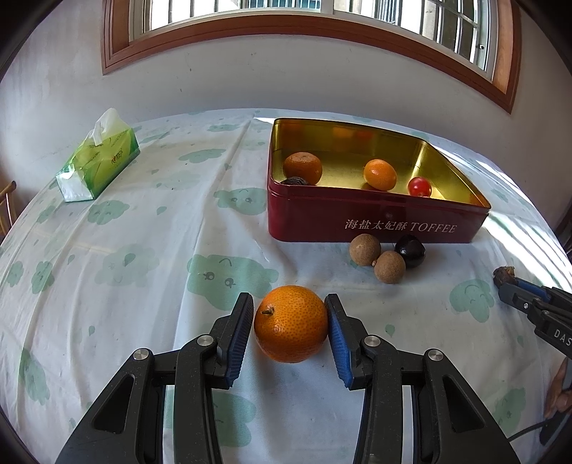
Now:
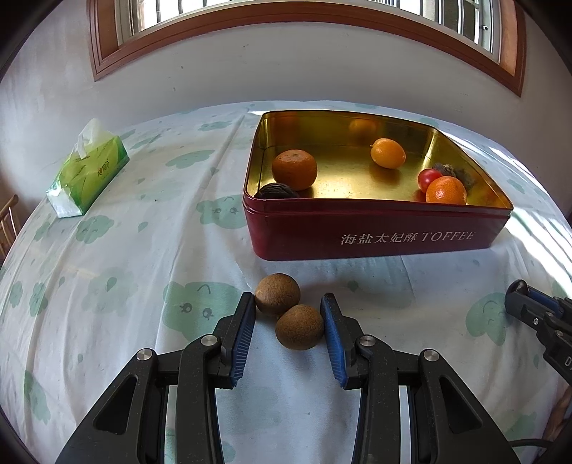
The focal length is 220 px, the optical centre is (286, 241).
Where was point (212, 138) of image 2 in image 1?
[222, 138]
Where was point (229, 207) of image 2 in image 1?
[244, 197]
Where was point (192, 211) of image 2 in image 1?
[210, 198]
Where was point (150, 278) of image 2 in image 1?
[172, 253]
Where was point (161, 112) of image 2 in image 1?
[166, 111]
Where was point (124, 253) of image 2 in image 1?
[143, 232]
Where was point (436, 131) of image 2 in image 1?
[426, 143]
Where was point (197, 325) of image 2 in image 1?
[220, 292]
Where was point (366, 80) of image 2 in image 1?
[364, 95]
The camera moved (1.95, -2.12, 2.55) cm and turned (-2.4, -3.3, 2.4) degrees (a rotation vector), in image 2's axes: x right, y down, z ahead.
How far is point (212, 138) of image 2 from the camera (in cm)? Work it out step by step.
In image 1: (222, 138)
Lens distortion: too large to triangulate
Estimated depth ≈ 29.6 cm
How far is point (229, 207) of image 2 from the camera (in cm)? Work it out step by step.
In image 1: (244, 197)
Lens distortion: small
With the camera's turn undone = (244, 197) rotated by (2.4, 3.3, -2.4) degrees = (255, 189)
Shift in x = 255 - 229 = 26 px
Pixels from centre = 255 - 286 = -31 px
Depth = (focal length · move right - pixels from centre · move ahead) / shift = (220 · 1.95 - (-31) · 2.55) / 26 = (429 - (-79.05)) / 26 = 508.05 / 26 = 19.5 cm
